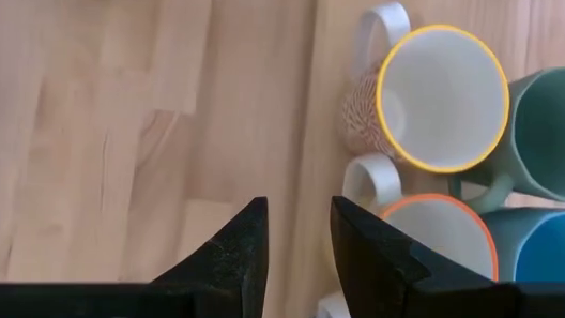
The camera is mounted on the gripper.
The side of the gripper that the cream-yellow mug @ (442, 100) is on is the right.
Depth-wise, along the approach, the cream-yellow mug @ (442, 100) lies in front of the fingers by 11.9 centimeters.
